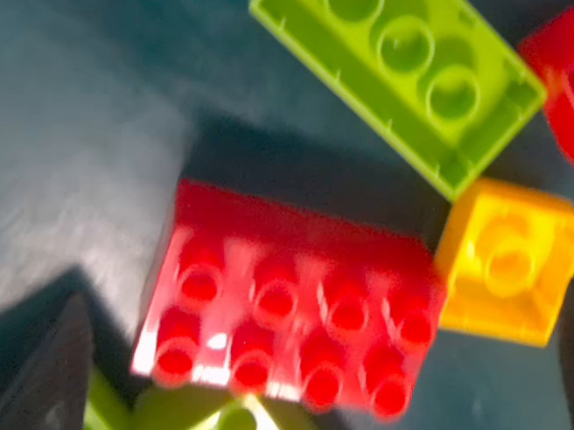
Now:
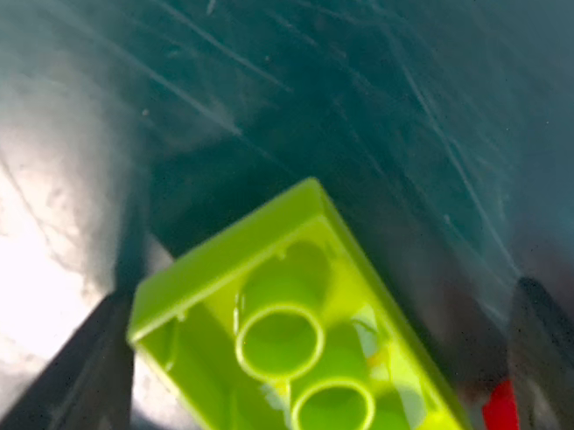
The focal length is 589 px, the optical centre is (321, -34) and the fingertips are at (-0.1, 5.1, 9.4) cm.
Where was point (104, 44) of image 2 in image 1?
out of view
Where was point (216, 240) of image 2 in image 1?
out of view
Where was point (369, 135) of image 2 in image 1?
out of view
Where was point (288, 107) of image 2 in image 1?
out of view
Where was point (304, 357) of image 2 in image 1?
[373, 6]
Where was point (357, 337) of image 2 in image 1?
out of view
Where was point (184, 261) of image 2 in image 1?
out of view
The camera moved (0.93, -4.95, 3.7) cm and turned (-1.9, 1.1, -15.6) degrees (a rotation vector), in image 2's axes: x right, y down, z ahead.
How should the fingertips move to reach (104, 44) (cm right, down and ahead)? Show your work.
In image 1: out of view, so can't triangulate
Estimated depth ~ 8.7 cm
Right of the camera = (x - centre x) * depth / focal length = (104 - 321) * 8.7 / 589 = -3.2 cm
Down from the camera = (y - centre y) * depth / focal length = (44 - (-34)) * 8.7 / 589 = 1.2 cm
Offset = (right, down, depth) - fingertips = (-3.2, 1.2, 8.7) - (-0.1, 5.1, 9.4) = (-3.1, -3.9, -0.7) cm
Between the fingers? no
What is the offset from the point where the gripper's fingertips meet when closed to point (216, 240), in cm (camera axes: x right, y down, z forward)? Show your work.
In image 1: out of view, so can't triangulate
Estimated depth ~ 8.9 cm
Right of the camera ~ -1.6 cm
Down from the camera ~ 3.8 cm
Offset = (right, down, depth) - fingertips = (-1.6, 3.8, 8.9) - (-0.1, 5.1, 9.4) = (-1.5, -1.3, -0.5) cm
Between the fingers? maybe
